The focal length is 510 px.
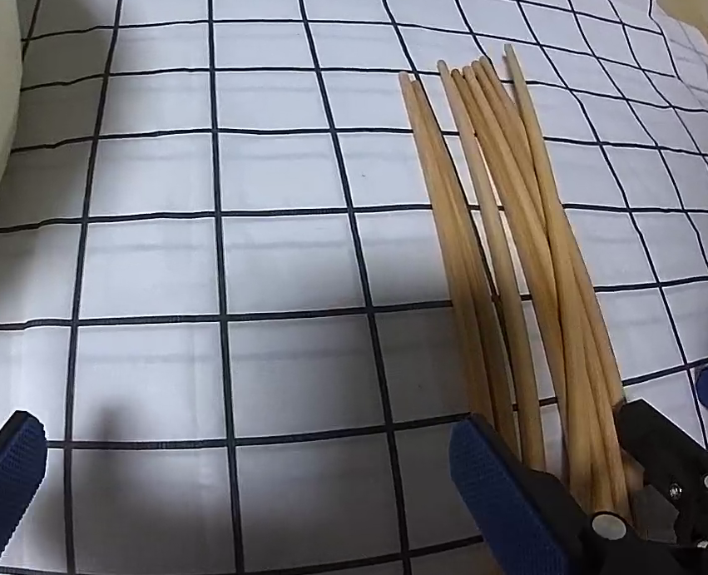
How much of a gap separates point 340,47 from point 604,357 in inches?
6.99

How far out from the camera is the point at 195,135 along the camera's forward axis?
0.601ft

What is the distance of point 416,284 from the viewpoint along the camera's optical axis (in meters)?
0.174

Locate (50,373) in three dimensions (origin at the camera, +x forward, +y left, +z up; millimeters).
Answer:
(132, 89, -27)

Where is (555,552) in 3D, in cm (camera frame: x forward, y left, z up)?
(7.1, -3.5, -4.2)

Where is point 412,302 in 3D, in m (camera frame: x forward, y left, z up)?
(0.171, -0.020, -0.005)

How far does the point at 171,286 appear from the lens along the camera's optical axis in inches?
6.07

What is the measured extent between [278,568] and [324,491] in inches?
1.02

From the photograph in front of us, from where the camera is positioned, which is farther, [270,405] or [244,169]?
[244,169]

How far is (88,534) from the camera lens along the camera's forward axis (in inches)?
4.51

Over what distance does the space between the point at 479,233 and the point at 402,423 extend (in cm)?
7.9

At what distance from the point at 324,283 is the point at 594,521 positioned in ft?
0.372

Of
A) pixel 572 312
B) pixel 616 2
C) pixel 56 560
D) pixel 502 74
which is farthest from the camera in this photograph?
pixel 616 2

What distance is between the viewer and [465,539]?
0.456 ft

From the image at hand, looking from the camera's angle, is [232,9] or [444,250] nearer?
[444,250]

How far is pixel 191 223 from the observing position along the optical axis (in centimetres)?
16.6

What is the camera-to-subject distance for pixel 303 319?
160 mm

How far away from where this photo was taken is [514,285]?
180 millimetres

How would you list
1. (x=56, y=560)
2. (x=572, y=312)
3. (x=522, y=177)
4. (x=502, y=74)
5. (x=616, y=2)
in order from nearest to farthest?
(x=56, y=560)
(x=572, y=312)
(x=522, y=177)
(x=502, y=74)
(x=616, y=2)

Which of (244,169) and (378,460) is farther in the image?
(244,169)

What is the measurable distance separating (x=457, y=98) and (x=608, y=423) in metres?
0.151

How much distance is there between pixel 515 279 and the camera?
0.181 meters

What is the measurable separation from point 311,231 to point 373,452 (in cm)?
7.6
